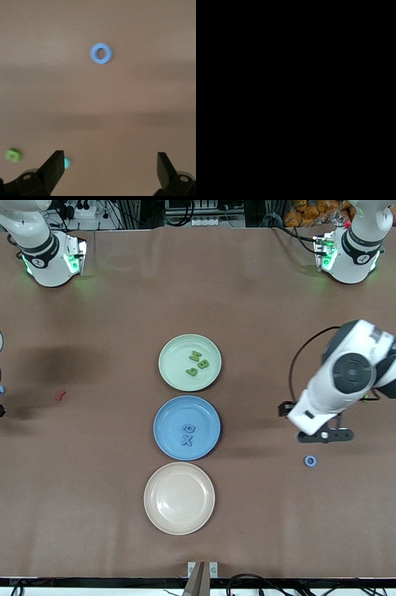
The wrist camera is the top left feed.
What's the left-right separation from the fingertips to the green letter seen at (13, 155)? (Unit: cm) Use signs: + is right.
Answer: -20.7
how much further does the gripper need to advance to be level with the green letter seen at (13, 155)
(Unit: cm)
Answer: 14.7
